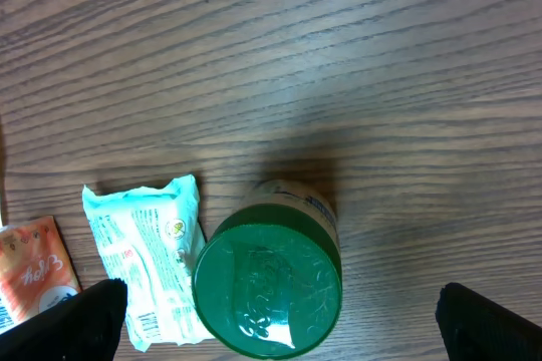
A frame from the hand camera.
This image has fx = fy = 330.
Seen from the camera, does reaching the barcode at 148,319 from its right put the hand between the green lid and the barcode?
yes

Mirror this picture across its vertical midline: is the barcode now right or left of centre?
right

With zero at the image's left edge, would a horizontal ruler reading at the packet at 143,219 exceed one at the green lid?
no

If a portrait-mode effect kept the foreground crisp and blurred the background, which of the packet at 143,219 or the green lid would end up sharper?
the green lid

